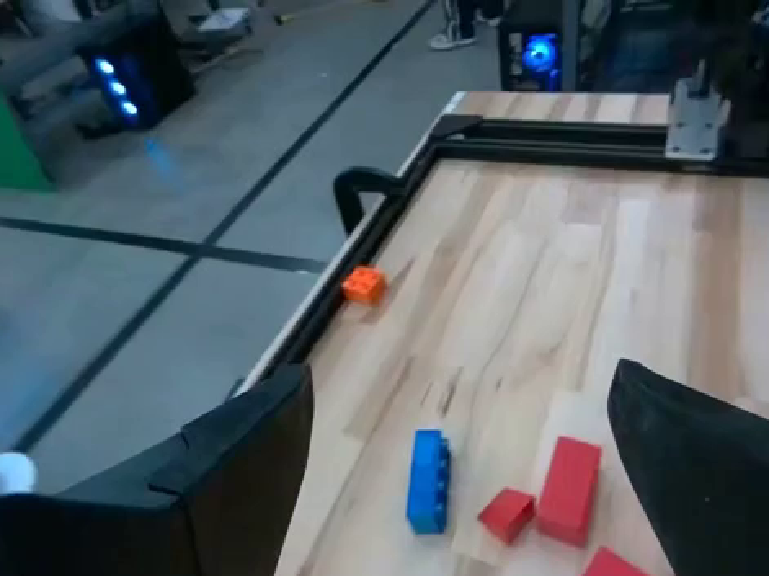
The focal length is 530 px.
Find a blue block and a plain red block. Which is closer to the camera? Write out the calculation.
Blue block: at (431, 457), depth ~ 37.4 cm
Plain red block: at (565, 498), depth ~ 34.0 cm
Depths: 34.0 < 37.4
Answer: plain red block
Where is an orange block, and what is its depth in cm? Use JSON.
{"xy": [366, 283], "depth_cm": 53.6}
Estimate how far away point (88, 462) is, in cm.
157.2
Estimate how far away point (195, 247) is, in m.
2.294
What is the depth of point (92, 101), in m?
3.333
